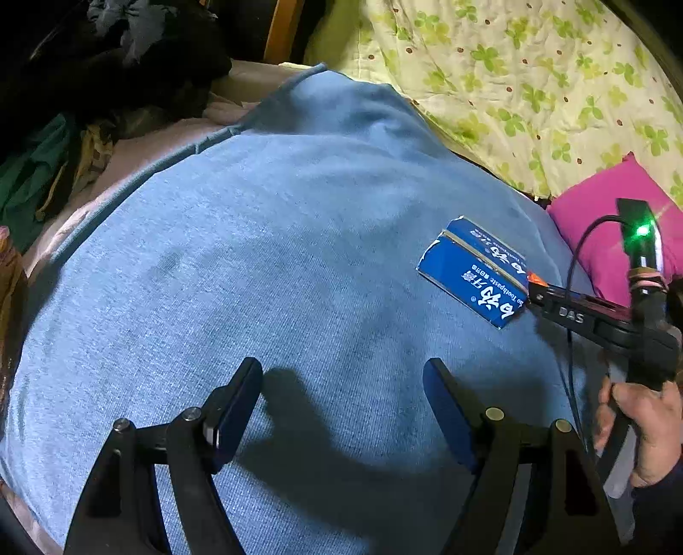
* **the point at <418, 97> range from camera:** 20.8 inches.
* **range to the point at <173, 211>:** 7.0 inches.
* **sensor-to-point at <409, 122> distance:** 15.9 inches.
* **nearer to lens (the point at <141, 408> / the point at <493, 106>):** The point at <141, 408>.
* **the point at <434, 88> distance from lens:** 19.9 inches.
* **the point at <316, 218> depth (from camera):** 8.3 inches.
